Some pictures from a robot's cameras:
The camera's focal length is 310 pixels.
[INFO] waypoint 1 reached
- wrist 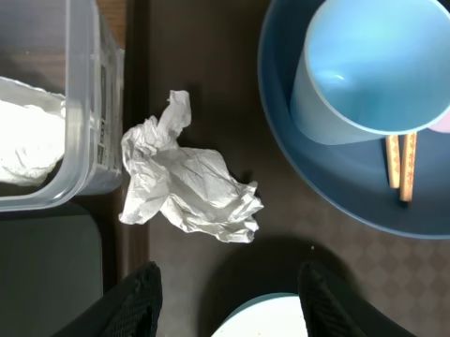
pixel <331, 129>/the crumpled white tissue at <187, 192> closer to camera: pixel <331, 129>
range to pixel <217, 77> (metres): 0.230
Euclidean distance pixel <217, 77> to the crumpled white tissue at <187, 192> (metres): 0.094
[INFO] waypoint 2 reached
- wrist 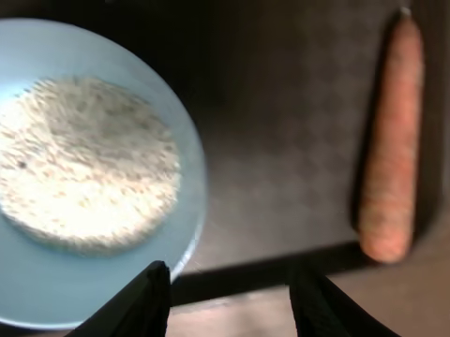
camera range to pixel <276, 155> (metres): 0.170
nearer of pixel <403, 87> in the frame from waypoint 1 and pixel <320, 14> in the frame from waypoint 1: pixel <320, 14> in the frame from waypoint 1
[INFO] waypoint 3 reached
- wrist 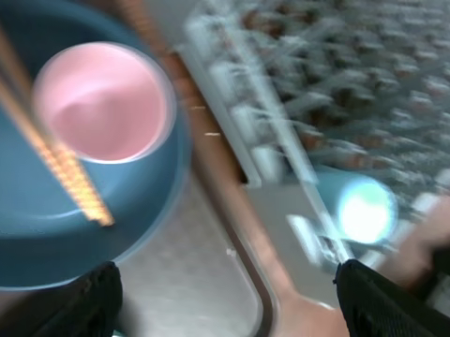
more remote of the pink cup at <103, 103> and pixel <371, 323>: pink cup at <103, 103>
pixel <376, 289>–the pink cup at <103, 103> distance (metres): 0.208
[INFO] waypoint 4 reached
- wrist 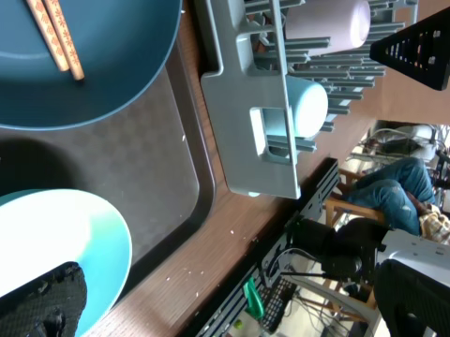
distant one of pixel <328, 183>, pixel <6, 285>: pixel <328, 183>
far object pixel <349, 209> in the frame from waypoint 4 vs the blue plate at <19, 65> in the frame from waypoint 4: pixel <349, 209> in the frame from waypoint 4
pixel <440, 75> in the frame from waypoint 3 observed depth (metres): 0.453
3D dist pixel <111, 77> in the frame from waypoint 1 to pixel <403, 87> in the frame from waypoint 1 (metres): 0.171
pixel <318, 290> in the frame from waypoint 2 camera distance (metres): 0.073
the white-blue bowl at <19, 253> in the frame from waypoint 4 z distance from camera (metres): 0.221
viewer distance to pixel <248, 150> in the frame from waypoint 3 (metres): 0.278
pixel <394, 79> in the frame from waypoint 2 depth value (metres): 0.154
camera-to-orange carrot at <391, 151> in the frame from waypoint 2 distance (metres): 0.155
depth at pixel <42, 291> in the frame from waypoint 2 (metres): 0.136
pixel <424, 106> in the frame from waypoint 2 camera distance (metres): 0.168
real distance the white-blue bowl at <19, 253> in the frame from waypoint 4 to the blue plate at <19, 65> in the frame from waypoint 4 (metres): 0.133
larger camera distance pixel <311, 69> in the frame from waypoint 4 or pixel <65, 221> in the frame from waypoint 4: pixel <311, 69> in the frame from waypoint 4
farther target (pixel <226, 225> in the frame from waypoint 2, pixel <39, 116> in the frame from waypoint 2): pixel <226, 225> in the frame from waypoint 2
